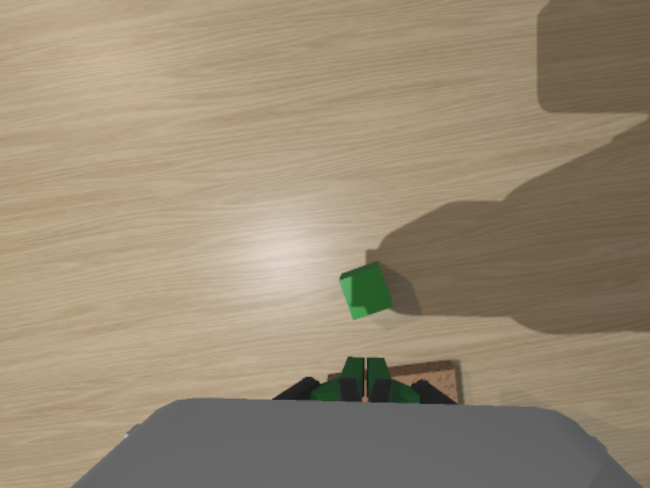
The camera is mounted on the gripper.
<question>How far off is the spot at (x=31, y=473) from whoever took this picture (cm)? Tell me briefly.</question>
<answer>The range from the camera to the spot at (x=31, y=473) is 33.7 cm.</answer>
<question>How far off is the cube at (x=366, y=290) from whoever took this picture (cm)? Tell me briefly.</question>
<answer>The range from the camera to the cube at (x=366, y=290) is 26.0 cm.</answer>
<question>How far off is the spot at (x=290, y=198) from whoever took this picture (cm)? Tell me briefly.</question>
<answer>The range from the camera to the spot at (x=290, y=198) is 29.2 cm.</answer>
<question>How far off is the spot at (x=627, y=191) from whoever took this picture (cm)? Tell me briefly.</question>
<answer>The range from the camera to the spot at (x=627, y=191) is 26.2 cm.</answer>
<question>How far off is the spot at (x=71, y=232) from whoever took this picture (cm)? Tell me briefly.</question>
<answer>The range from the camera to the spot at (x=71, y=232) is 31.4 cm.</answer>
<question>How far off is the spot at (x=209, y=282) from whoever took this picture (cm)? Tell me briefly.</question>
<answer>The range from the camera to the spot at (x=209, y=282) is 30.6 cm.</answer>
<question>Distance between the cube at (x=366, y=290) and the spot at (x=290, y=198) please
I need it in cm. Tell me briefly.</question>
<answer>The estimated distance from the spot at (x=290, y=198) to the cube at (x=366, y=290) is 9.5 cm.</answer>
<question>How far are the spot at (x=31, y=473) and the spot at (x=627, y=191) from each other (cm)? Tell me briefly.</question>
<answer>Taking depth into account, the spot at (x=31, y=473) and the spot at (x=627, y=191) are 54.5 cm apart.</answer>
